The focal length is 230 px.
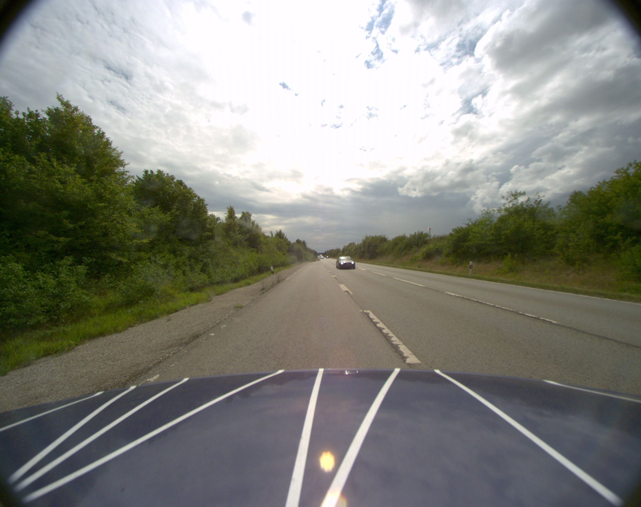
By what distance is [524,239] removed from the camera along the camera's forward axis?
611 inches

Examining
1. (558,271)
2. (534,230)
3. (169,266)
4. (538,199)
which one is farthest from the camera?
(538,199)

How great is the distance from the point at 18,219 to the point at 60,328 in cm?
317

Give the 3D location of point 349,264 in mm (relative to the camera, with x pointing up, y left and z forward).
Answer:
(-1052, -3356, 27143)

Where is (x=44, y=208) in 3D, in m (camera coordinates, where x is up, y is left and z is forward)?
(1.32, 7.76, 6.29)

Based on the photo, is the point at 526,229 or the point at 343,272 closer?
the point at 526,229

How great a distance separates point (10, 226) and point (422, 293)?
12.8 metres

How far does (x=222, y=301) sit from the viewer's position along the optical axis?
10.3m

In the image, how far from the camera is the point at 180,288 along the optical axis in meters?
10.5

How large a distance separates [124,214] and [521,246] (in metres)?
22.4

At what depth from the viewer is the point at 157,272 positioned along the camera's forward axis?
853cm

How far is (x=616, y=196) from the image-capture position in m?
12.0

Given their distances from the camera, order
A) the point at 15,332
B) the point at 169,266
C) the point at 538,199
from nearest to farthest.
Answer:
1. the point at 15,332
2. the point at 169,266
3. the point at 538,199

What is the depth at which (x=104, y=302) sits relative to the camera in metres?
7.04

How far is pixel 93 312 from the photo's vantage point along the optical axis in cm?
636

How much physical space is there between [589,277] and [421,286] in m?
7.79

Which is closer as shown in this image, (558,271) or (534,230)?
(558,271)

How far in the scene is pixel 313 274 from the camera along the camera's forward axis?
68.3ft

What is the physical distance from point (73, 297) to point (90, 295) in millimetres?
546

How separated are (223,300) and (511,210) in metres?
25.0

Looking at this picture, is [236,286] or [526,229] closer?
[236,286]

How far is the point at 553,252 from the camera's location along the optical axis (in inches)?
563

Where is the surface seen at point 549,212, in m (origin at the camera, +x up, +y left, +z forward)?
(3.31, -17.24, 17.04)
